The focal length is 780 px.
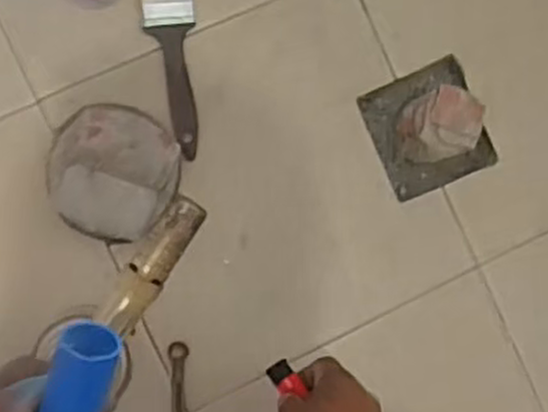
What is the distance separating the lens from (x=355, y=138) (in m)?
0.722

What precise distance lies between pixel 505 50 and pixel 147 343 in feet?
1.438

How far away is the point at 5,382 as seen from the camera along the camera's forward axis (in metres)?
0.419

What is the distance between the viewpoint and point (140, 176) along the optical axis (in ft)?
2.110

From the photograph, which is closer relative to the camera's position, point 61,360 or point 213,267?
point 61,360

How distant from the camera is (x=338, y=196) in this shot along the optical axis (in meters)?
0.716

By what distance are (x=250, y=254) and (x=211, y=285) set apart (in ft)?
0.148

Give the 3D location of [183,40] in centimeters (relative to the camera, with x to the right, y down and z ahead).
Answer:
(-7.9, -14.4, 68.4)

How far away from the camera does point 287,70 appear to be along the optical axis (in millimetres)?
709

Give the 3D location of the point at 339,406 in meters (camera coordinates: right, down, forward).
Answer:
(0.045, 0.137, 0.535)

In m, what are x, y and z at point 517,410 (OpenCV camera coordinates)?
(0.232, 0.195, 0.754)

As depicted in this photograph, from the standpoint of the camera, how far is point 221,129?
2.277 ft

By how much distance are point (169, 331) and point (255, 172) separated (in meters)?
0.160

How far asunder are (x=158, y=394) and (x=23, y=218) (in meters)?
0.193

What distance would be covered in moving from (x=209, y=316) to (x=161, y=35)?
0.821ft

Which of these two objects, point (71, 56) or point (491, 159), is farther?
point (491, 159)

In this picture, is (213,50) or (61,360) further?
(213,50)

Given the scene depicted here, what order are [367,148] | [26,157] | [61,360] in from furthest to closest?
1. [367,148]
2. [26,157]
3. [61,360]

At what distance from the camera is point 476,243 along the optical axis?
0.747m

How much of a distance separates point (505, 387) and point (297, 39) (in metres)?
0.383

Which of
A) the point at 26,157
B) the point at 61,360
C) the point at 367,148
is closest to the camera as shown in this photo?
the point at 61,360

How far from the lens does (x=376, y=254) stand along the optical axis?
0.719 m

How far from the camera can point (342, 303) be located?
71.3 centimetres
